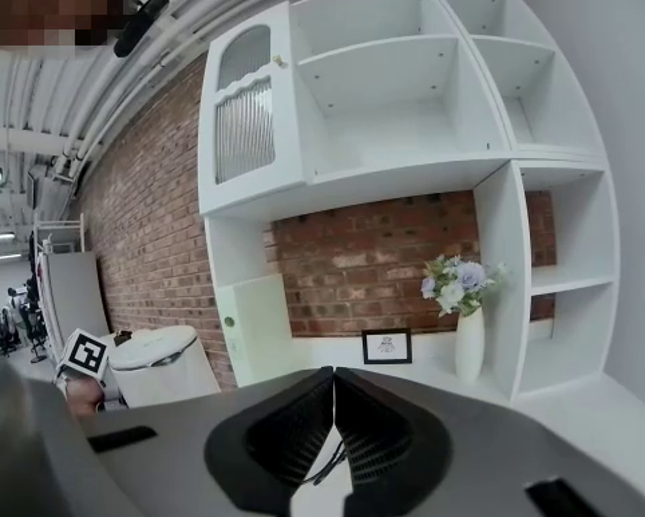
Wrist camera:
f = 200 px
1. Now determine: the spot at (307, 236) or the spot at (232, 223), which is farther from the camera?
the spot at (307, 236)
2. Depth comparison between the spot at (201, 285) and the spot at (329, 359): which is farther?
the spot at (201, 285)
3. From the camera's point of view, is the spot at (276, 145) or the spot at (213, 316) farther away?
the spot at (213, 316)
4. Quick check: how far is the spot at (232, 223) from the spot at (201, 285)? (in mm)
571 millimetres
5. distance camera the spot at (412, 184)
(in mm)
461 millimetres
